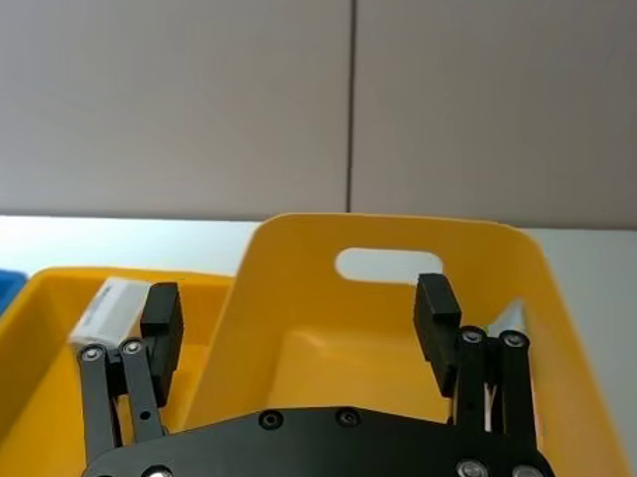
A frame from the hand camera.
**Question:** Would you say the spot at pixel (545,307) or the spot at pixel (357,80) is farther from the camera? Answer in JSON.
**Answer:** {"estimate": "spot at pixel (357,80)"}

**Question:** Quick one: depth of the spot at pixel (206,125)? (in inches) Answer in JSON.
**Answer:** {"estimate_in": 20.8}

**Question:** Please report the distance between the lens and the spot at pixel (297,196). (in inches) Answer in JSON.
**Answer:** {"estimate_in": 22.9}

**Question:** I want to know how far the spot at pixel (458,367) is from the camera. (in inches) Answer in JSON.
**Answer:** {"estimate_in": 5.9}

**Question:** dist the spot at pixel (458,367) to the spot at pixel (42,409)? (in inches) Answer in JSON.
**Answer:** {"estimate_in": 14.1}

**Question:** Tell me the distance from the camera to the spot at pixel (595,18). (in inches) Answer in JSON.
**Answer:** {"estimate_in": 18.2}

**Question:** Between the spot at pixel (545,307) and the spot at pixel (595,18), how far is it? (in inches) Answer in JSON.
**Answer:** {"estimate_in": 10.3}

